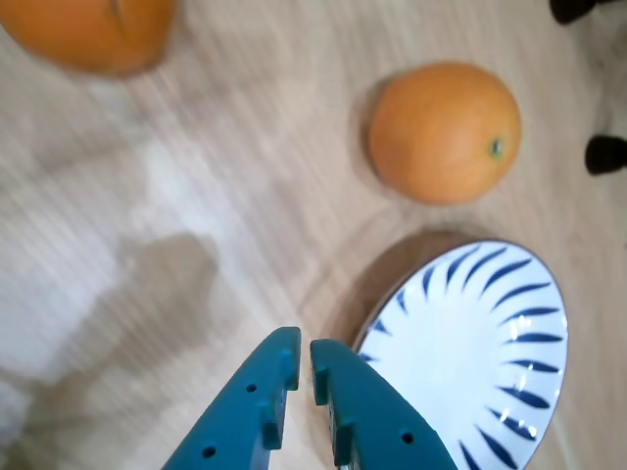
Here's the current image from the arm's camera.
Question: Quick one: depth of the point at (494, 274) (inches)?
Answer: 10.6

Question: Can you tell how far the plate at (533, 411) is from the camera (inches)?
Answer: 11.5

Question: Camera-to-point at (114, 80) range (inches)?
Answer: 6.4

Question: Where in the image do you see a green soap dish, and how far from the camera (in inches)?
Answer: Not found.

